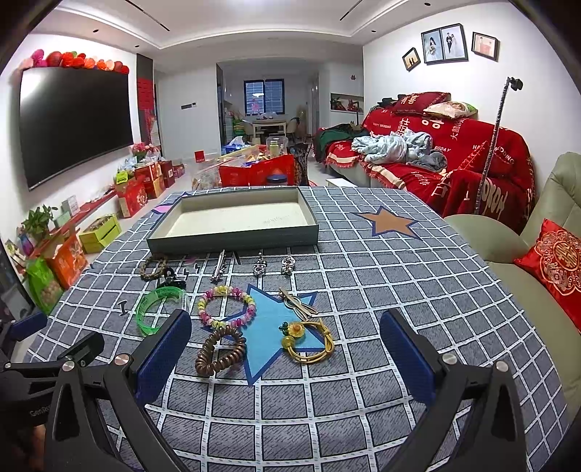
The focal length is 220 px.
### So how far away from us is the spot at pixel (372,297) in this picture, in cm? Just the number.
25.9

### the depth at the spot at pixel (457,140), in cm? Just the number.
116.8

### How far from the camera would you say the spot at pixel (384,136) is, in cm? Just the number.
148.3

### Estimate the camera's range to the spot at pixel (249,298). I need it in cm. Just the number.
25.6

